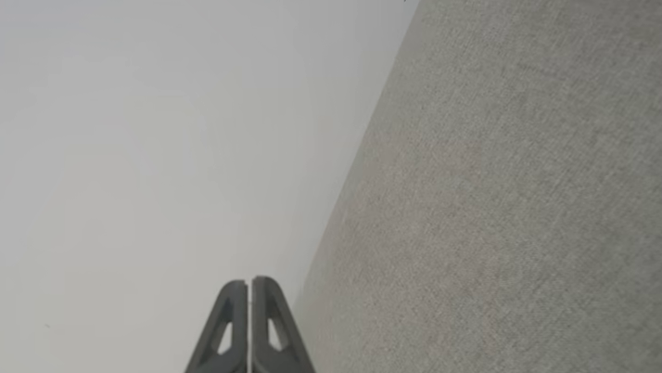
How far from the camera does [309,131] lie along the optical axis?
568 mm

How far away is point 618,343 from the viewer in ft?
0.54

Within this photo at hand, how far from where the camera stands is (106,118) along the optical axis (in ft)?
1.59

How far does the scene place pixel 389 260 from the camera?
12.15 inches

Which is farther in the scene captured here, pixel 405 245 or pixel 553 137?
pixel 405 245

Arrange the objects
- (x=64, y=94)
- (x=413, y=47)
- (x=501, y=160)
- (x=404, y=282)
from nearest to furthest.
1. (x=501, y=160)
2. (x=404, y=282)
3. (x=413, y=47)
4. (x=64, y=94)

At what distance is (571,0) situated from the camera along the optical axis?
0.22 metres

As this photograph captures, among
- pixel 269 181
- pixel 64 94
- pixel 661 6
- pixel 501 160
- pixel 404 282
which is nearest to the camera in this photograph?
pixel 661 6

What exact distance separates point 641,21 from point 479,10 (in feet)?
0.37

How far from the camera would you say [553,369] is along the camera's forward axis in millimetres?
181

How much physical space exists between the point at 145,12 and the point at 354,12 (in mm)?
228

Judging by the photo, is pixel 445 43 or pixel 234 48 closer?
pixel 445 43

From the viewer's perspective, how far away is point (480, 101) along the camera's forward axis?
26.1 cm

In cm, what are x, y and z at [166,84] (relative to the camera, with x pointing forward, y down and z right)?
(49.0, -11.3, -18.1)

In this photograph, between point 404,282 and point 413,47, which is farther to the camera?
point 413,47

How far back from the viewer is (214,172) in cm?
55.0

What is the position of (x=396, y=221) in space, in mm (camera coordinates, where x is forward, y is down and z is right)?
(312, 23, 41)

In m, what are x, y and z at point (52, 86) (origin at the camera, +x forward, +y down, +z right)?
(0.454, -0.110, -0.299)

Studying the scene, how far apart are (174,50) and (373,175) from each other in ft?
0.87

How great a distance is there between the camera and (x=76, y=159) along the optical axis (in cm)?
49.2

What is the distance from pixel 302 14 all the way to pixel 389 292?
339 mm

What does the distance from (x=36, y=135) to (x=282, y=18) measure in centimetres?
30.4

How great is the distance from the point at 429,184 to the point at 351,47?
0.30 meters
